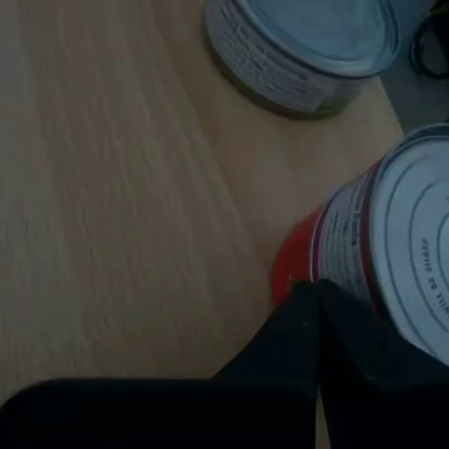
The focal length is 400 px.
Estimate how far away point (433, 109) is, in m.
1.75
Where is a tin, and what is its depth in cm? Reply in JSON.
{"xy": [298, 50], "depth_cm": 15.7}
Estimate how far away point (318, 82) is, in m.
0.17
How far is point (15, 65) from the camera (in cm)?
14.2
